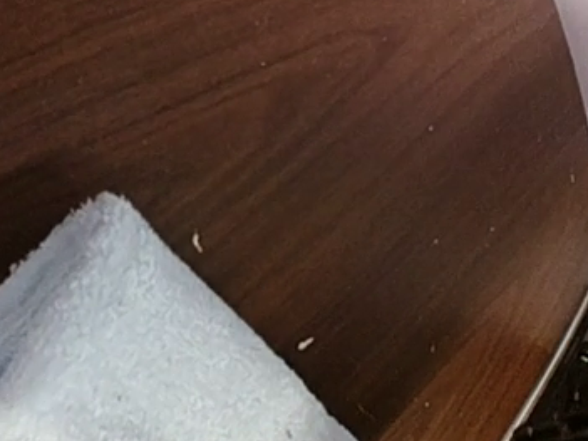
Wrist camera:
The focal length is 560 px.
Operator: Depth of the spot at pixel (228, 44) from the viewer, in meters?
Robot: 0.207 m.
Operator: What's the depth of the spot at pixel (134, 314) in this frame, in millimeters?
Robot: 149 mm.
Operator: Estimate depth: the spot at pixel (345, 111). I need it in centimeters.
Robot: 24.9 cm.
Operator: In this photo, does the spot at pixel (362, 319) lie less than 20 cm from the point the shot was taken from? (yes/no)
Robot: No.
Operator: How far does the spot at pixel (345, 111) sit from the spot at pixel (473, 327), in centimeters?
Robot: 16.0 cm.
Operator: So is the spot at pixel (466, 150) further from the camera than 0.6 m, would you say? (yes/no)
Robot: No.
